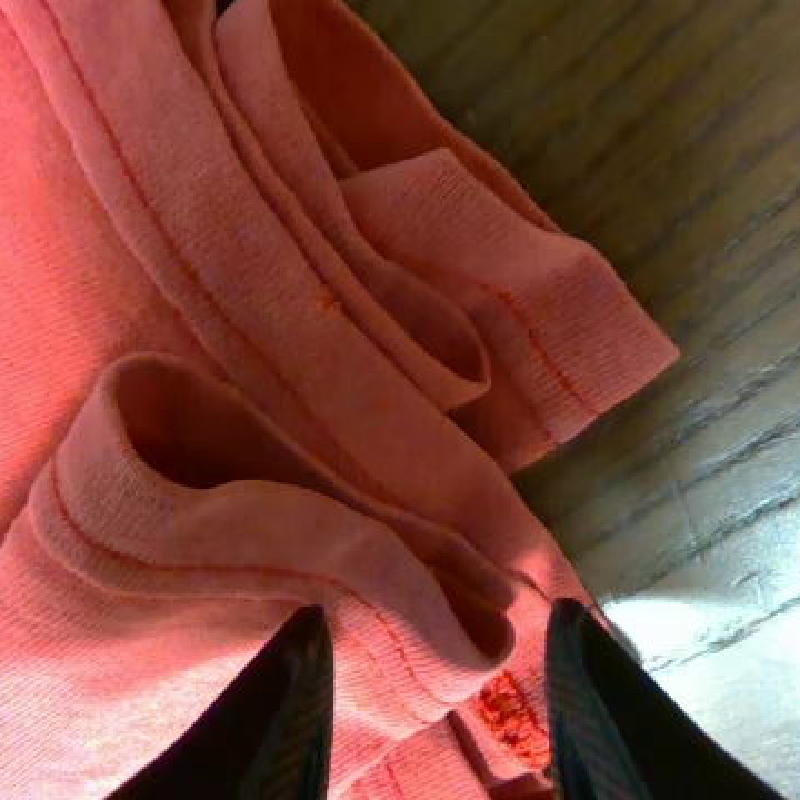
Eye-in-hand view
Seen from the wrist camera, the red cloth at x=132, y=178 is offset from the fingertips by 3.1 centimetres left.
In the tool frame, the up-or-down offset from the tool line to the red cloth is 6.1 centimetres up.
